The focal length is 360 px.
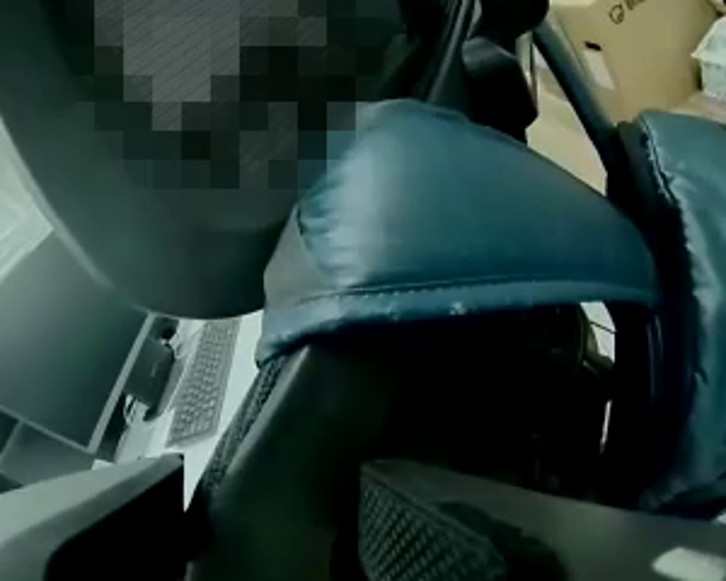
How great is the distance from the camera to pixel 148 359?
724mm

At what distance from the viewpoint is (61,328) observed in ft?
1.719

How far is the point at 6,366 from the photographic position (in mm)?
405

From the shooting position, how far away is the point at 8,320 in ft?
1.461
